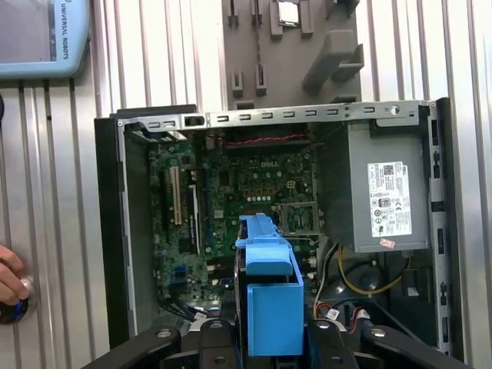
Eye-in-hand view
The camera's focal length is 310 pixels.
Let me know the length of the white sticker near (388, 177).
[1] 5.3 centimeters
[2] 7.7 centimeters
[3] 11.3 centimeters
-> [2]
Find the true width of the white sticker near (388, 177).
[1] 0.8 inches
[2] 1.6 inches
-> [2]
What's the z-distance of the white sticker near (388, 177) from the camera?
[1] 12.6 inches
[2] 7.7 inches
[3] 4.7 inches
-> [1]
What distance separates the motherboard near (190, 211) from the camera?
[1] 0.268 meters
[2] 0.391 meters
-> [2]
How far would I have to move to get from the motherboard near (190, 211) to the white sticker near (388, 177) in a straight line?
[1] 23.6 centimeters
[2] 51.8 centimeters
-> [1]
